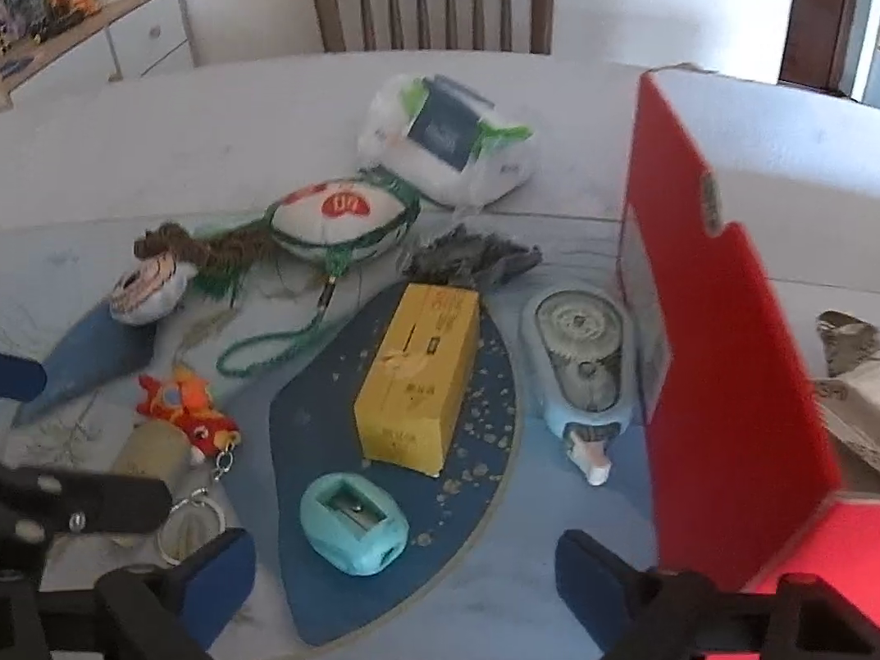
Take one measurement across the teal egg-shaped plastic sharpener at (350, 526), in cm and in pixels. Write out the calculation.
Physical span ≈ 3.1 cm
Edge pixels: (325, 558), (380, 488)
Span in the image = sqrt((380 - 325)^2 + (558 - 488)^2) = 89 px
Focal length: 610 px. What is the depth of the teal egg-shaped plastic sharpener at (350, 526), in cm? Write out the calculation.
Depth = focal length * physical span / span in the image = 610 * 3.1 / 89 = 21.2 cm
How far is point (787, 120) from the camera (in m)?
0.220
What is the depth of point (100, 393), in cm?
27.0
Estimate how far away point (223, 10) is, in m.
1.078
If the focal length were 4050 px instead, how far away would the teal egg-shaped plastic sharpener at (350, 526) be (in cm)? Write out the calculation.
Depth = focal length * physical span / span in the image = 4050 * 3.1 / 89 = 141.1 cm
